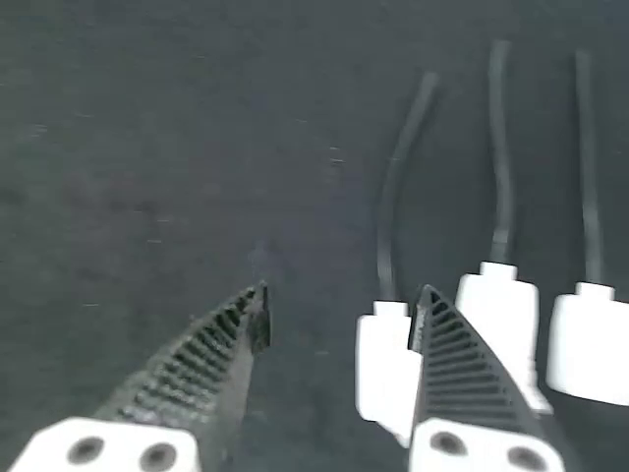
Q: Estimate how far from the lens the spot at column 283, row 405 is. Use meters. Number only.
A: 0.226
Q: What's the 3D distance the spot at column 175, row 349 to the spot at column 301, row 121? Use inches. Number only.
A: 6.5
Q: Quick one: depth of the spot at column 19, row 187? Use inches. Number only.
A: 9.4
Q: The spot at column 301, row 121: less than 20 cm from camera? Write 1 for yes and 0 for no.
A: 0
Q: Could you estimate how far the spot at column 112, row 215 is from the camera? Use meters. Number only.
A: 0.235
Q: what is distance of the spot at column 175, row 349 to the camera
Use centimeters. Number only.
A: 9.7
